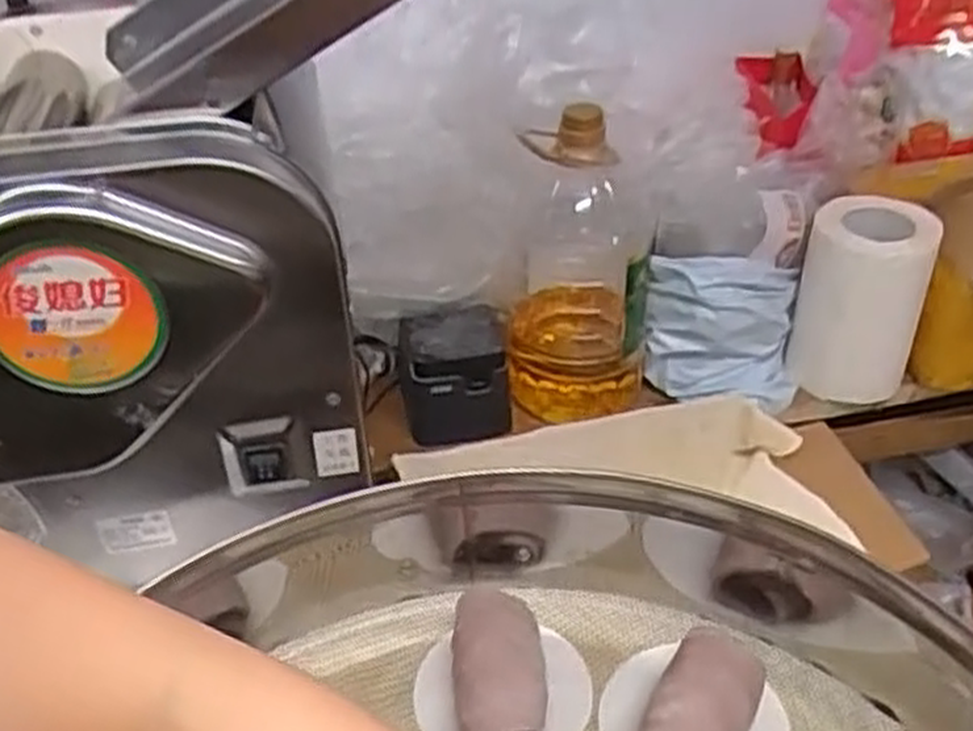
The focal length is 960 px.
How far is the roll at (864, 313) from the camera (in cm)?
111.7
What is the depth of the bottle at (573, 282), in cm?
107.0
